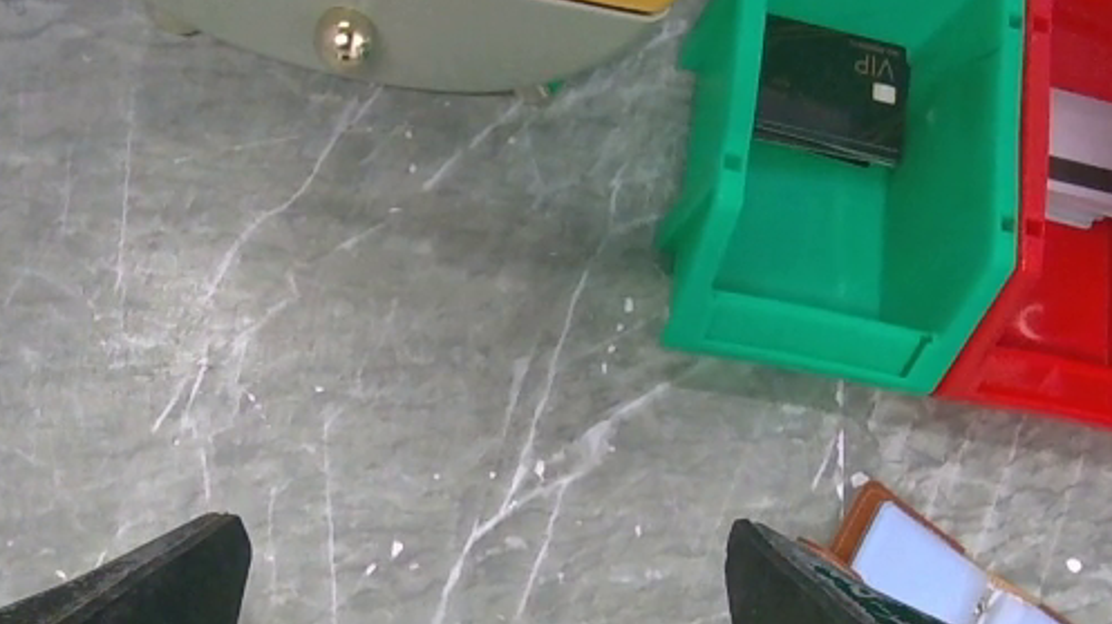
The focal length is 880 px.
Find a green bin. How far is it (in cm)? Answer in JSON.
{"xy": [822, 265], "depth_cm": 40.2}
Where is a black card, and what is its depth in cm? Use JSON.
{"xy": [831, 86], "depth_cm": 39.7}
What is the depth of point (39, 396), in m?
0.339
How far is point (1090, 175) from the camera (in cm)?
41.2
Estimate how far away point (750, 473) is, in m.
0.382
